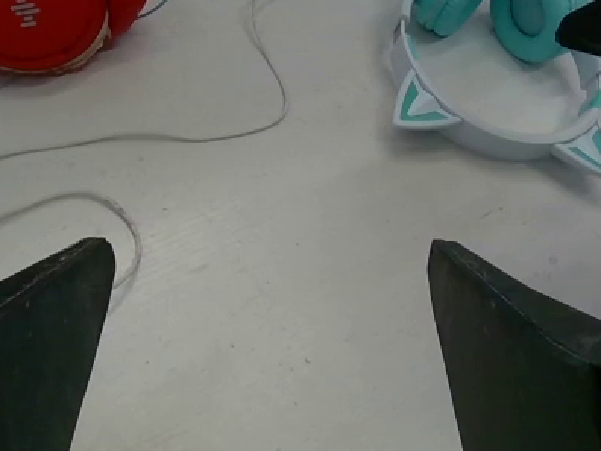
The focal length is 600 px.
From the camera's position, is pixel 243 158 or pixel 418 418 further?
pixel 243 158

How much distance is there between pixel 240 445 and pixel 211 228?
0.402 ft

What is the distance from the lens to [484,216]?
1.349 ft

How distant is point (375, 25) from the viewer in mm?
493

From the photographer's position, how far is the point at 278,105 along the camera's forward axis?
0.419m

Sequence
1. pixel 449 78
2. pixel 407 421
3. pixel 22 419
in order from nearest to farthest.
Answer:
pixel 22 419 → pixel 407 421 → pixel 449 78

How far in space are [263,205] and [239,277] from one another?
0.171 feet

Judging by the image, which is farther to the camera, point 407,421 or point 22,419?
point 407,421

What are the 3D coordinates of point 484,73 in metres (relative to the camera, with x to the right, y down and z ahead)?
(0.154, -0.127, 0.493)

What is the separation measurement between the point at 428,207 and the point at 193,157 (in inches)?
6.29

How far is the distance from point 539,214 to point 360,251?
14.4 cm

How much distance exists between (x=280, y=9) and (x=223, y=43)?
2.61 inches

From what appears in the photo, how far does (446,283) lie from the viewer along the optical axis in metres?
0.133

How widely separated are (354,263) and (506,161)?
0.522 ft

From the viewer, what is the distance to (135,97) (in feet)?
1.285

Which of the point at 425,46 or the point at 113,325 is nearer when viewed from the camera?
the point at 113,325

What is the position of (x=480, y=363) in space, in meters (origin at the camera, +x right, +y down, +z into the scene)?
(0.033, 0.025, 0.110)

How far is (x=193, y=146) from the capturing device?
38.3 cm

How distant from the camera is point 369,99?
1.456 feet

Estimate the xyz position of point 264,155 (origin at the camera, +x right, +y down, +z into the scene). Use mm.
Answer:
(-24, -46, 393)

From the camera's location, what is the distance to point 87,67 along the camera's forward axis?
395 millimetres

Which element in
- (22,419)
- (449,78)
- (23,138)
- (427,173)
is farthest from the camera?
(449,78)

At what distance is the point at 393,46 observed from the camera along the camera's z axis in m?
0.451
